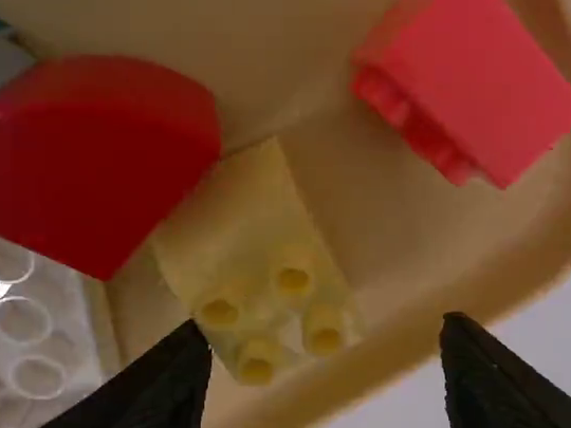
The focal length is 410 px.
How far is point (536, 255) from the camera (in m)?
0.111
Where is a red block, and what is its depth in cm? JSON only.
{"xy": [486, 78], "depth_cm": 6.4}
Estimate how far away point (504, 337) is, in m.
0.126
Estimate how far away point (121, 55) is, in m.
0.085
